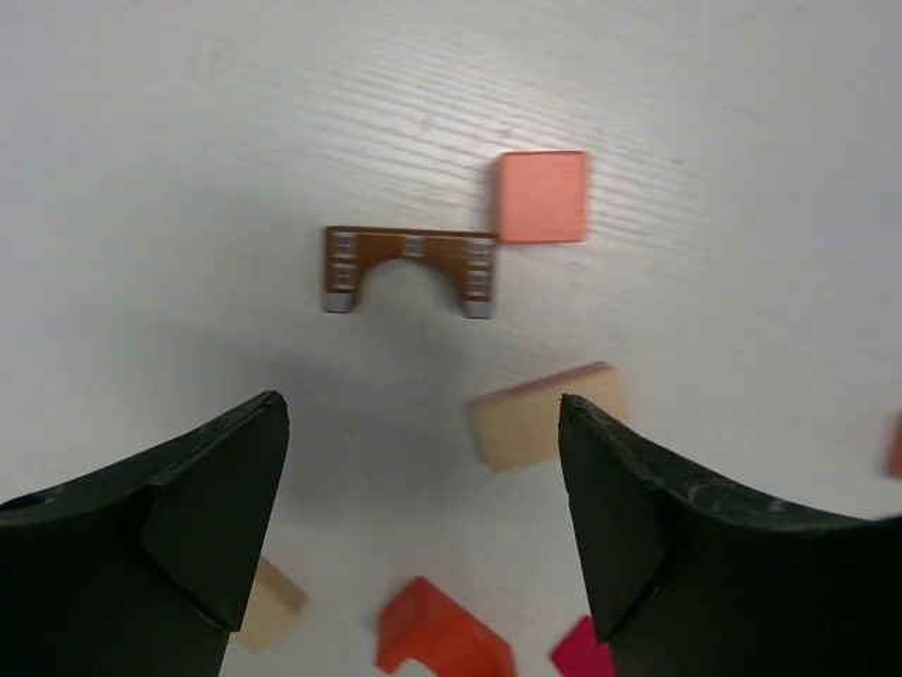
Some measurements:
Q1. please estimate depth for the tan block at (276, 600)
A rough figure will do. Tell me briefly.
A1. Around 24 centimetres.

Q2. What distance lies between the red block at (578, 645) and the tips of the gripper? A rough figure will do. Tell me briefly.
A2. 18 centimetres away.

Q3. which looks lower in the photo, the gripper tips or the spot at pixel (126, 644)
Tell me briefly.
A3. In the photo, the spot at pixel (126, 644) appears lower than the gripper tips.

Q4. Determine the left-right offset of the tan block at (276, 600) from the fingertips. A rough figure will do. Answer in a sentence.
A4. It's 6 centimetres to the left.

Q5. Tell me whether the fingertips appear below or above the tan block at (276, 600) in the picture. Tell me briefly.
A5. In the picture, the fingertips are above the tan block at (276, 600).

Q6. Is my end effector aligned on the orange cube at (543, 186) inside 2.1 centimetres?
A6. no

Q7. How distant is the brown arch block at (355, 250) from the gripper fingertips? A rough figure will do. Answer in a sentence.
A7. Distance is 7 centimetres.

